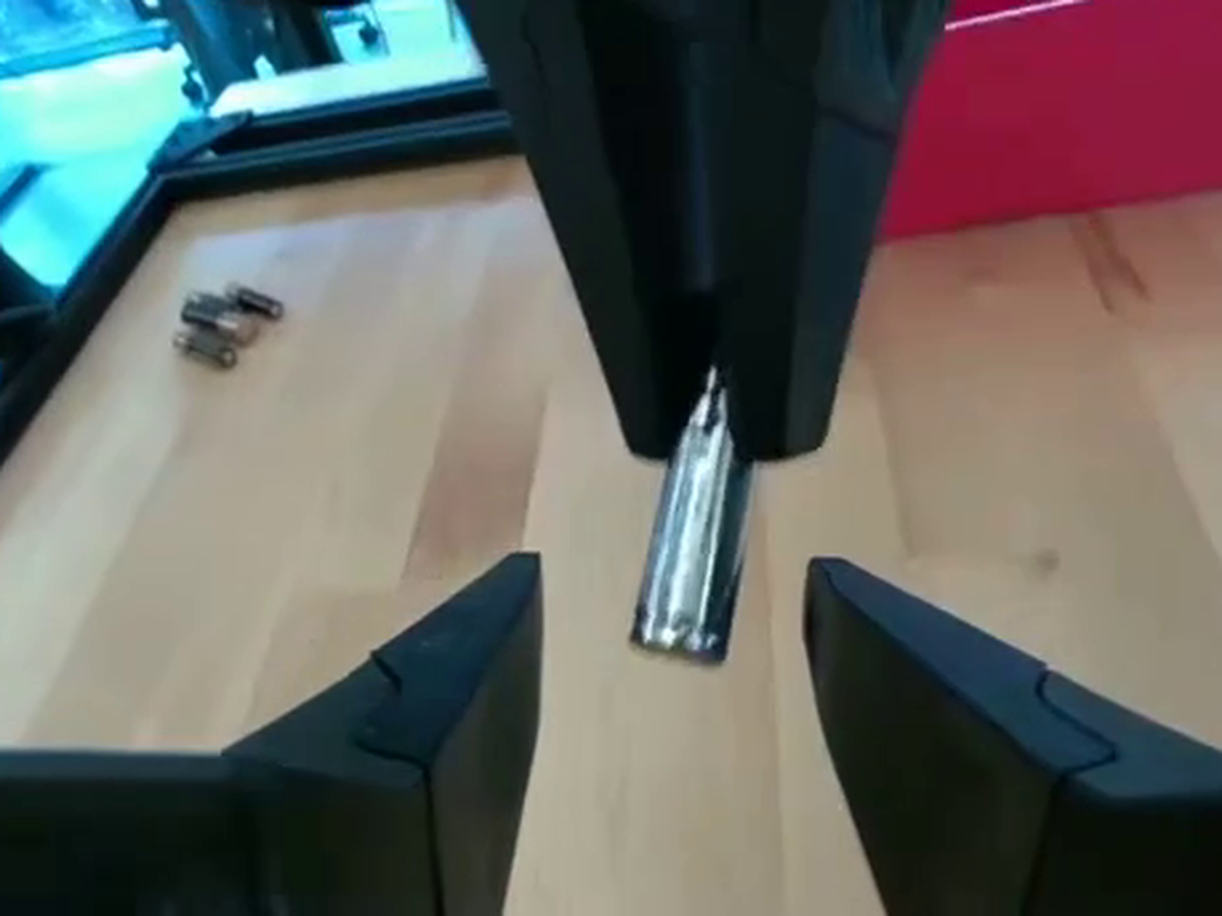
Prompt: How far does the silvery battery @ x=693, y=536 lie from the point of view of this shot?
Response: ~91 millimeters.

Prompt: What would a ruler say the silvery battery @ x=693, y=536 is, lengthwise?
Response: ~28 millimeters.

